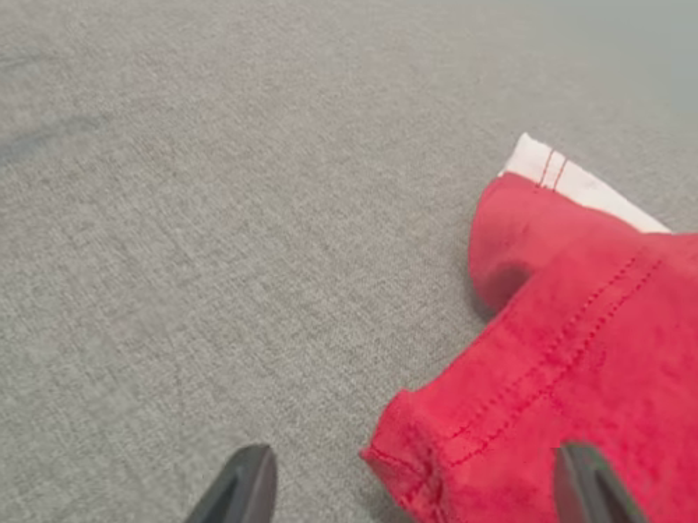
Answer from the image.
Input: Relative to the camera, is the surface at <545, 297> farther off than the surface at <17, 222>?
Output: No
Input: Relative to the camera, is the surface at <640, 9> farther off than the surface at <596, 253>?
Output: Yes
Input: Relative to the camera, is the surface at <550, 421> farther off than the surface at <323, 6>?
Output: No
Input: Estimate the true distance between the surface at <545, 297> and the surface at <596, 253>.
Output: 1.6 cm
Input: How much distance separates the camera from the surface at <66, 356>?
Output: 16.3 cm
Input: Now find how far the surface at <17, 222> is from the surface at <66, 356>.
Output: 5.4 cm
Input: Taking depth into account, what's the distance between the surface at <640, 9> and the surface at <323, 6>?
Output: 43.5 cm
